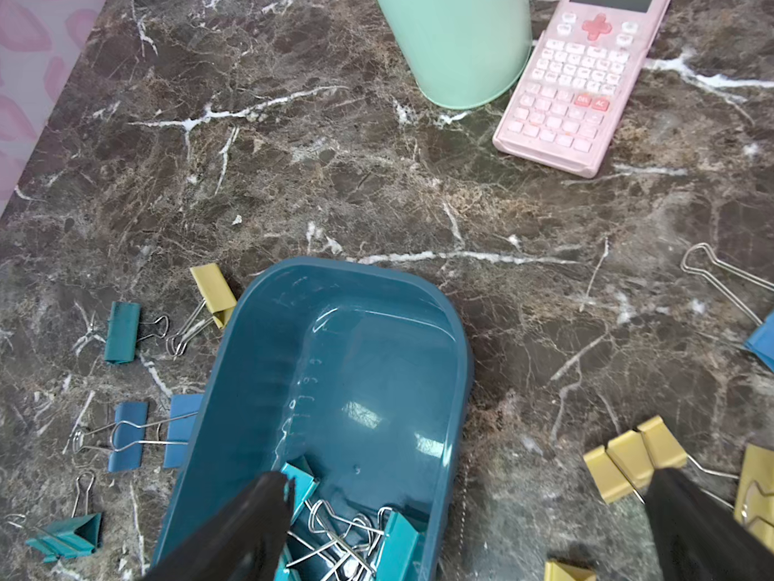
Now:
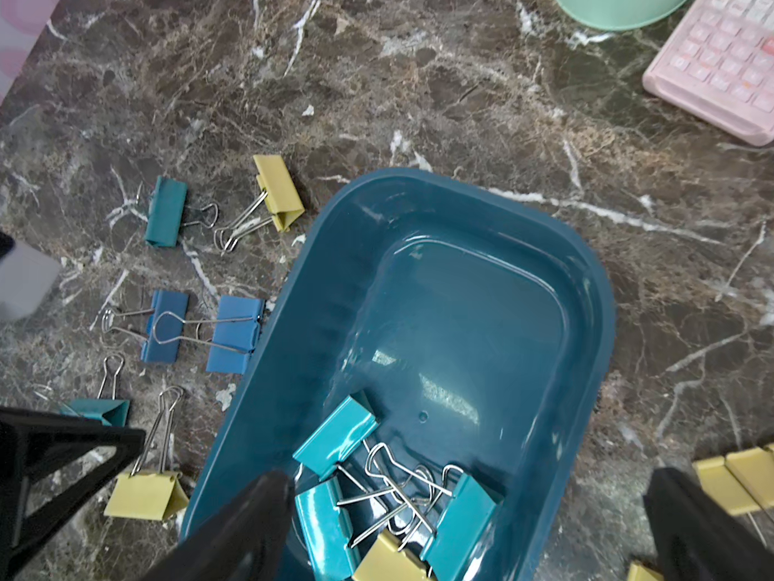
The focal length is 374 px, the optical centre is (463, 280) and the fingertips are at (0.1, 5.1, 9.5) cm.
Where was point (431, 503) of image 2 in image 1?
[371, 547]
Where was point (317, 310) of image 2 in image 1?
[248, 392]
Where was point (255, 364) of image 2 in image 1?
[190, 451]
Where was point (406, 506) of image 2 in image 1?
[349, 555]
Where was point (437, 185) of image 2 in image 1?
[324, 267]
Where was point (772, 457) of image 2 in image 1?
[642, 437]
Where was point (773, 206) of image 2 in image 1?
[611, 223]
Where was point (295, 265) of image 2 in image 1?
[218, 359]
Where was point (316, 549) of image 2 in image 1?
out of view
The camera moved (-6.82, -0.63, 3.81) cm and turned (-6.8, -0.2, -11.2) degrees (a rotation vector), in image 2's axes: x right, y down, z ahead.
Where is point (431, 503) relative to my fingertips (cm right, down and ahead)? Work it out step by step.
In image 1: (371, 547)
Lens distortion: small
With the camera's turn undone = (371, 547) rotated by (6.8, 0.2, 11.2) degrees = (336, 464)
Disparity in x = 336 - 431 = -95 px
Pixels from centre = 336 - 463 = -127 px
Depth = (focal length * move right - pixels from centre * move ahead) / disparity = (374 * (-6.82) - (-127) * 3.81) / (-95) = (-2550.68 - (-483.87)) / (-95) = -2066.81 / (-95) = 21.8 cm
Right of the camera ~ -1.9 cm
Down from the camera ~ 12.1 cm
Offset = (right, down, depth) - fingertips = (-1.9, 12.1, 21.8) - (0.1, 5.1, 9.5) = (-2.0, 7.0, 12.3) cm
Would the fingertips close on that exact spot? no
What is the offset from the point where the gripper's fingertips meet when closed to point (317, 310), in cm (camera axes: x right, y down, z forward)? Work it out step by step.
In image 1: (248, 392)
Lens distortion: small
With the camera's turn undone = (248, 392) rotated by (6.8, 0.2, 11.2) degrees = (241, 303)
Disparity in x = 241 - 317 = -76 px
Pixels from centre = 241 - 463 = -222 px
Depth = (focal length * move right - pixels from centre * move ahead) / disparity = (374 * (-6.82) - (-222) * 3.81) / (-76) = (-2550.68 - (-845.82)) / (-76) = -1704.86 / (-76) = 22.4 cm
Right of the camera = (x - centre x) * depth / focal length = (317 - 463) * 22.4 / 374 = -8.7 cm
Down from the camera = (y - centre y) * depth / focal length = (310 - 280) * 22.4 / 374 = 1.8 cm
Offset = (right, down, depth) - fingertips = (-8.7, 1.8, 22.4) - (0.1, 5.1, 9.5) = (-8.8, -3.3, 12.9) cm
Would the fingertips close on that exact spot? no
